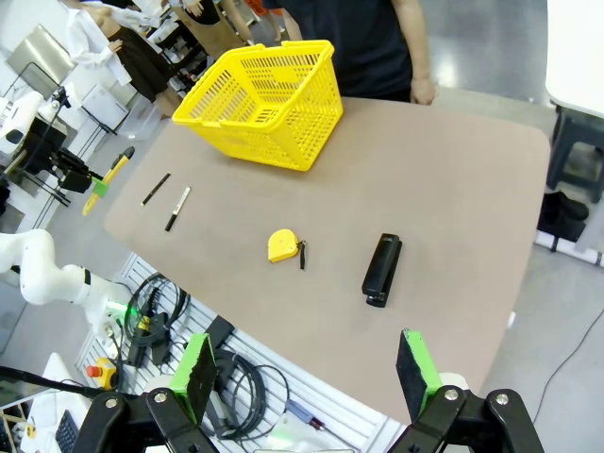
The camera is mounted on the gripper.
Which is the far one, the person located at [377, 39] or pixel [113, 253]?
Answer:
pixel [113, 253]
Which is the far one, pixel [109, 41] or pixel [123, 413]?
Answer:
pixel [109, 41]
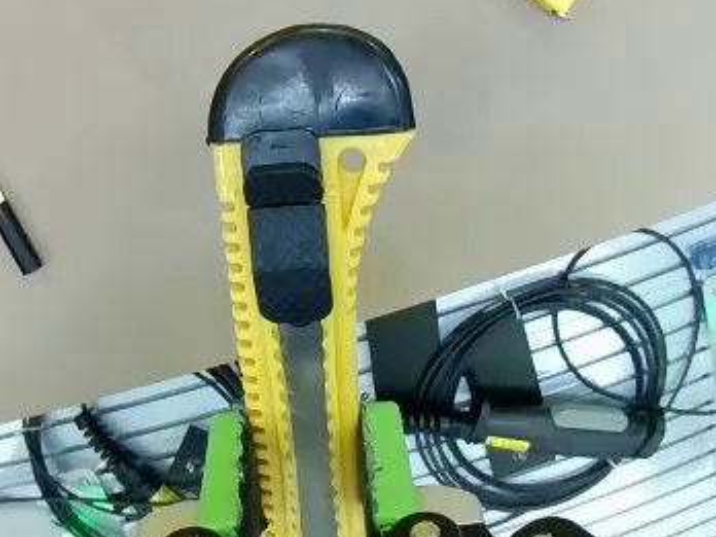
Which is the far one, the yellow-and-black utility knife located at [301, 346] or pixel [519, 142]?
Answer:
pixel [519, 142]
Which is the far one, pixel [698, 385] or pixel [363, 175]?
Answer:
pixel [698, 385]
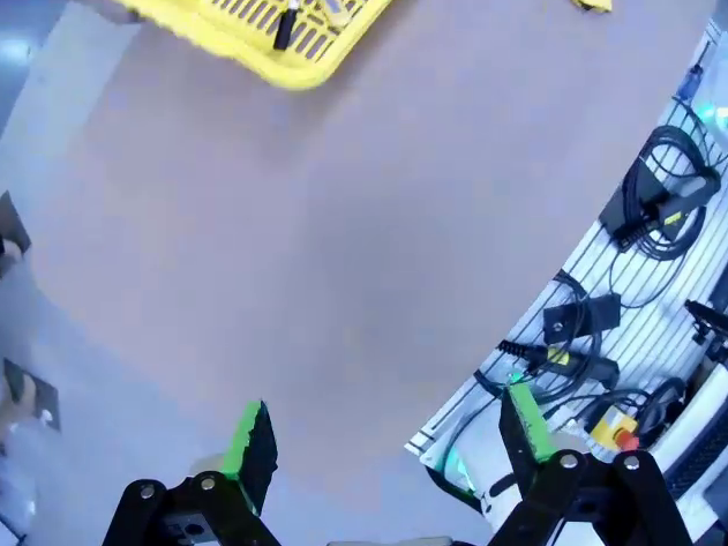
Which is the far one, the black marker located at [285, 22] or pixel [672, 386]?
Answer:
pixel [672, 386]
Which is the far one, pixel [256, 320] or pixel [600, 326]?
Answer:
pixel [600, 326]
